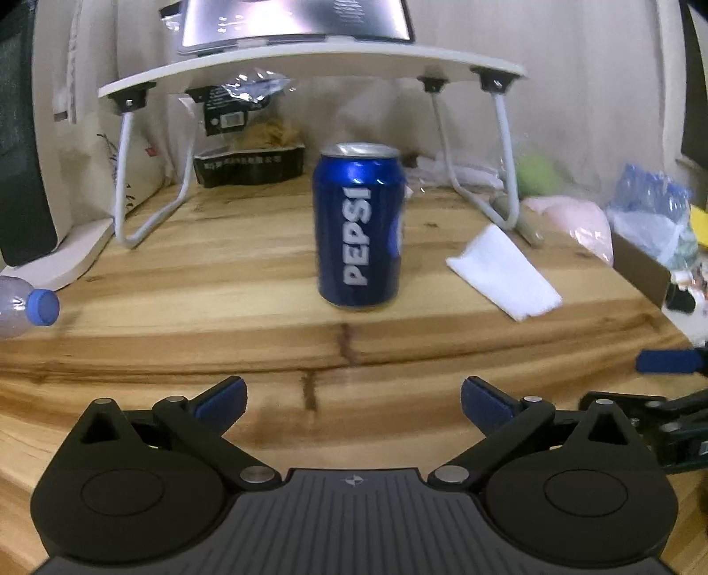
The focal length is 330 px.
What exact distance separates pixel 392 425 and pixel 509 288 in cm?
16.2

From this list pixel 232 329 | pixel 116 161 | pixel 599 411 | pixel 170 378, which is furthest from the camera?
pixel 116 161

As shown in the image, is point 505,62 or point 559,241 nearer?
point 505,62

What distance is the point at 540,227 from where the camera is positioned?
0.41 metres

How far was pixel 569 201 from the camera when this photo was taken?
456 mm

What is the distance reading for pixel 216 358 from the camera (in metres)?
0.20

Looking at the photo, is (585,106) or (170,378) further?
(585,106)

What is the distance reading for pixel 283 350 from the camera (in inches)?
8.26

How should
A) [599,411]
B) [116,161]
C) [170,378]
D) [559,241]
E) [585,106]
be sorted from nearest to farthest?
[599,411], [170,378], [559,241], [116,161], [585,106]

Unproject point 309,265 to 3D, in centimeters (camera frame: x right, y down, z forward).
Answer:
(-4.1, -3.2, 30.7)

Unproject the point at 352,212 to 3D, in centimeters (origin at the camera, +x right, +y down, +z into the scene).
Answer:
(0.0, -5.4, 20.0)

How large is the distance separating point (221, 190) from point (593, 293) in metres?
0.60

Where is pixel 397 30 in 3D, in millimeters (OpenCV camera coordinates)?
(46, -283, 261)

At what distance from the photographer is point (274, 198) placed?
49.5cm

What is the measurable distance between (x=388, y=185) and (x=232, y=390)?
0.15m

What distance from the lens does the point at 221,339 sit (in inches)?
8.61

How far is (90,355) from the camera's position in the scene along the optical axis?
19.5cm

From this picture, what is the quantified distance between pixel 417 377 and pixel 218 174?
56.9cm

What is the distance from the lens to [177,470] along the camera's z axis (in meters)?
0.06

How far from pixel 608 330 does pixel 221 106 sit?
0.66 metres

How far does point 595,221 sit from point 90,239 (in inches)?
29.60

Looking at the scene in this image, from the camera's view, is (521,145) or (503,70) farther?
(521,145)

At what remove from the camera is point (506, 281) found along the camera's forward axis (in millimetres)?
261
